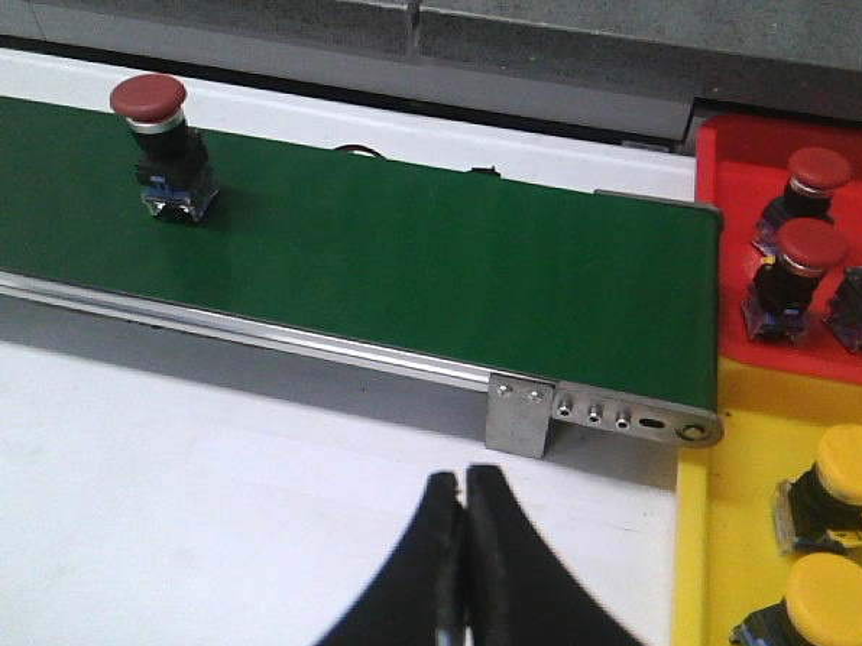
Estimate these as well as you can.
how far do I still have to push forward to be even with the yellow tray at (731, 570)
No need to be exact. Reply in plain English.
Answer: Counting only the direction the gripper points, the yellow tray at (731, 570) is ahead of the jaw tips by 8 inches.
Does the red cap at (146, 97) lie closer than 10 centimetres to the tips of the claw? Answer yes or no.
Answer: no
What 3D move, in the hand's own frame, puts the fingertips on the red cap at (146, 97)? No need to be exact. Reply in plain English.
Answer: Using the gripper's own axes, the move from the fingertips to the red cap at (146, 97) is 6 inches left, 2 inches up and 11 inches forward.
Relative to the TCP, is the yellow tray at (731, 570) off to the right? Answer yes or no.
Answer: yes
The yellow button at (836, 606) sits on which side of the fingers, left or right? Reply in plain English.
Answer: To line up with the yellow button at (836, 606), the gripper must shift right.
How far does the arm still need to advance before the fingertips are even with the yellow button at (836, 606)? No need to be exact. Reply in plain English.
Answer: The axial distance from the jaws to the yellow button at (836, 606) is 5 inches.
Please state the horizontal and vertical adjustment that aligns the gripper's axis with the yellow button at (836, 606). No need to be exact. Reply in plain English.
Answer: In the gripper's frame, pointing the fingers straight at the yellow button at (836, 606) calls for a shift of 5 inches right and 5 inches down.
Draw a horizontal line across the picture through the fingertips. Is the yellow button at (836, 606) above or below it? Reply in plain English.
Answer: In the picture, the yellow button at (836, 606) is below the fingertips.
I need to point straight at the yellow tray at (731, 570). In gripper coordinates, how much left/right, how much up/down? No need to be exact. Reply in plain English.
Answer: The in-plane displacement from the gripper axis to the yellow tray at (731, 570) amounts to 5 inches right and 7 inches down.
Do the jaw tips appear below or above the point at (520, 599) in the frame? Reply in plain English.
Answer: In the frame, the jaw tips are above the point at (520, 599).
